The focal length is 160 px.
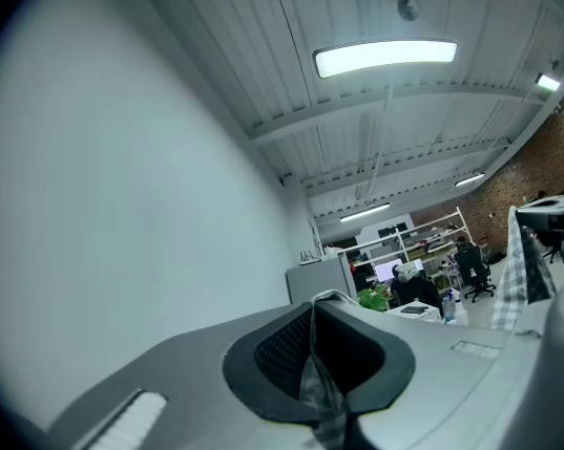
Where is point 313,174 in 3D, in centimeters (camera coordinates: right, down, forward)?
(49.7, -81.6, 243.3)

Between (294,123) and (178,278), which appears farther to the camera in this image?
(294,123)

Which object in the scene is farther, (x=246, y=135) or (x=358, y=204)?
(x=358, y=204)

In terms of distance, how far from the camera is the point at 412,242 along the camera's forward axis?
3.07m

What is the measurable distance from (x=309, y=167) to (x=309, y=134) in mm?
608

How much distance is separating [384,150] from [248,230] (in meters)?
2.36

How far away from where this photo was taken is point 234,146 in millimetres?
1163

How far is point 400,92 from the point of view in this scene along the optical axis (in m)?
1.01

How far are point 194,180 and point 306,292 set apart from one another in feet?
3.73

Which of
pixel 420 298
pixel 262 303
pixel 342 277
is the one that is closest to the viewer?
pixel 262 303

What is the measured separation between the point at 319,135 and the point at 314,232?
136.0 centimetres

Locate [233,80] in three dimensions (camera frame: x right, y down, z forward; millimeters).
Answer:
(-451, -1208, 1038)

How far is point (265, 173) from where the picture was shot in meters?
1.67

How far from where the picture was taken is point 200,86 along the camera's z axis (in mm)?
817

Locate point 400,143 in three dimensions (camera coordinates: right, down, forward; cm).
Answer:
(178.0, -126.6, 182.8)

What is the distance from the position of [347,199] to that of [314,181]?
1.25 meters

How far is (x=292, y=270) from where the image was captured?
136.7cm

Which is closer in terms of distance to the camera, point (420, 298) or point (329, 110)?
point (329, 110)

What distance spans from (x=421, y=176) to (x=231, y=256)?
4.17 meters

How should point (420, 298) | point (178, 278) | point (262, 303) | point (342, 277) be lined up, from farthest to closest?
1. point (420, 298)
2. point (342, 277)
3. point (262, 303)
4. point (178, 278)

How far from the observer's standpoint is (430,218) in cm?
321.8

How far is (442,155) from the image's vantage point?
6.337 ft

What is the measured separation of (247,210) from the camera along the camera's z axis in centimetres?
111.6
